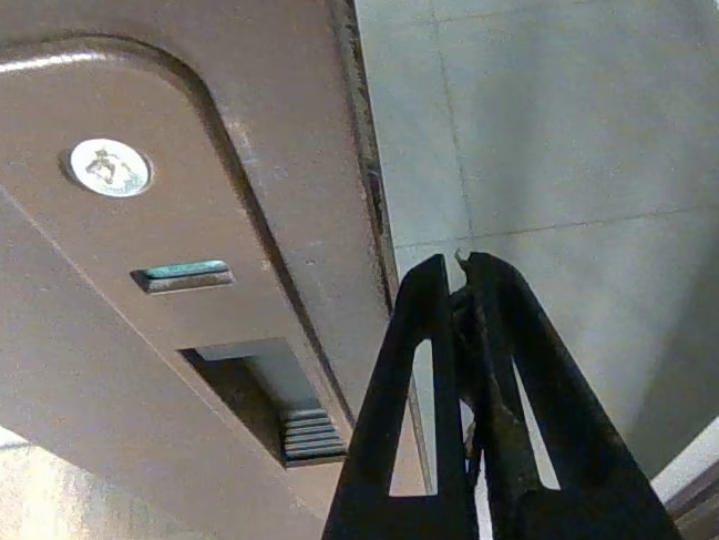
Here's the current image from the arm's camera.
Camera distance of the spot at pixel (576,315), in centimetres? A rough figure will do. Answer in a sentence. The spot at pixel (576,315) lies at roughly 130 cm from the camera.
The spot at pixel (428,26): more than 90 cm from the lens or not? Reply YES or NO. YES
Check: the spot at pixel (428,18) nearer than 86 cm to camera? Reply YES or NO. NO
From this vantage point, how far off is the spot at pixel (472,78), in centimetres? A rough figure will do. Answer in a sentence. The camera is separated from the spot at pixel (472,78) by 161 cm.
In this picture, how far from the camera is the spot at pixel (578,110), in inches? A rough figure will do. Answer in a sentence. The distance from the camera to the spot at pixel (578,110) is 60 in.
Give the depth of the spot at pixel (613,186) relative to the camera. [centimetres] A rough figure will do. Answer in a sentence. In this image, the depth of the spot at pixel (613,186) is roughly 142 cm.
